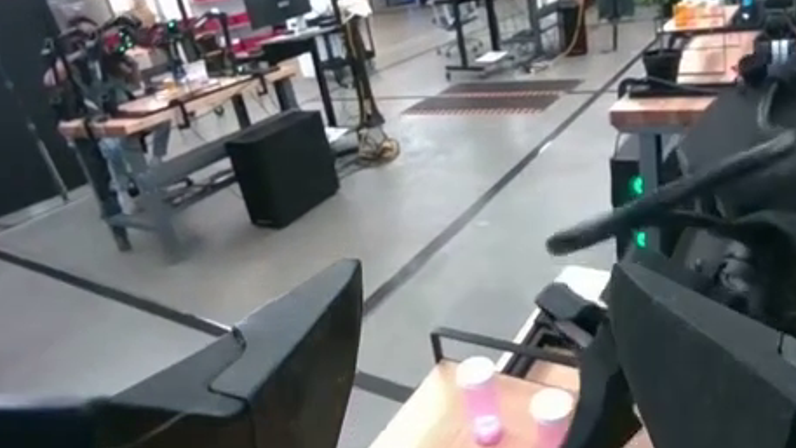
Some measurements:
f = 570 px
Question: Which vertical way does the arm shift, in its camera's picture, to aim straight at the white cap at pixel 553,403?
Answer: Down

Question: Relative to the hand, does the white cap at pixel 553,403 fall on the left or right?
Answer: Right

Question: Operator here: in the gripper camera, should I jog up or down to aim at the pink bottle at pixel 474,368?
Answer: Down

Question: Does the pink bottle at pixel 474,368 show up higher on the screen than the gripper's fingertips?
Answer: No

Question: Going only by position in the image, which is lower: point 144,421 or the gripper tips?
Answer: Point 144,421

